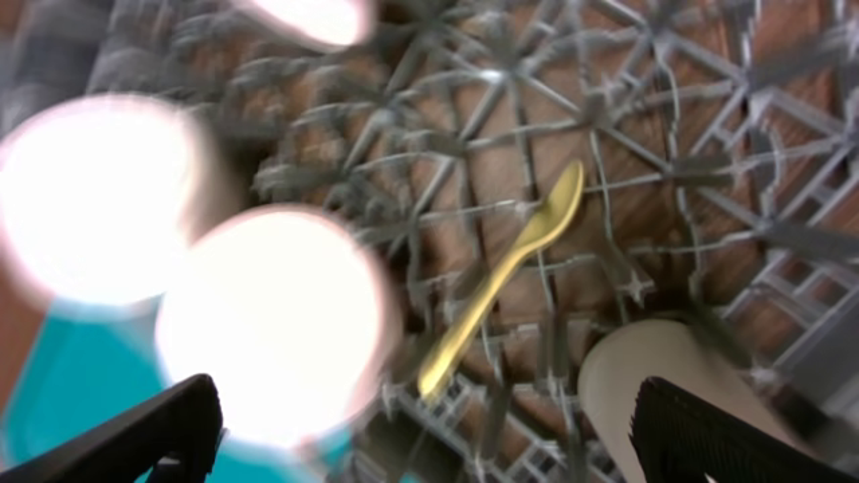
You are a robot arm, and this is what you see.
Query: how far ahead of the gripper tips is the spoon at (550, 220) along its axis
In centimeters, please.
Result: 14.8 cm
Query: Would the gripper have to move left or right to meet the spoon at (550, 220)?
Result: right
